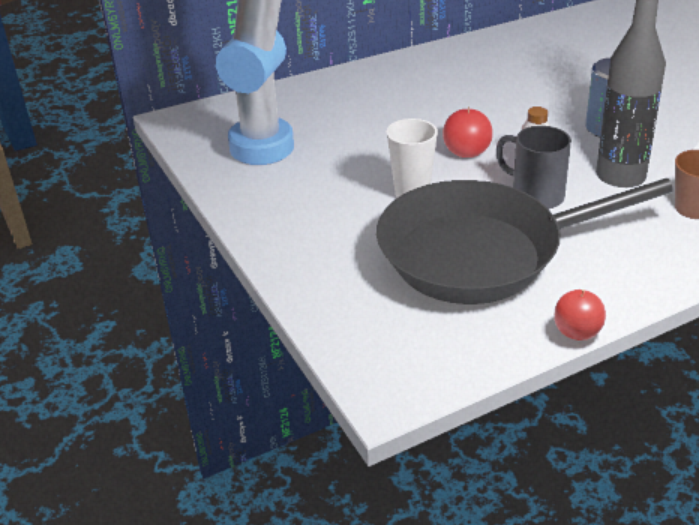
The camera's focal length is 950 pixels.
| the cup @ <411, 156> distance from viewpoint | 1.3 meters. |
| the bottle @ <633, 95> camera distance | 1.3 meters. |
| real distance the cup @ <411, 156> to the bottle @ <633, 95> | 0.3 meters. |
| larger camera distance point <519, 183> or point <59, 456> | Point <59, 456>. |
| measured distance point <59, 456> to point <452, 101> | 1.3 meters. |
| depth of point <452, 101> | 1.6 meters. |
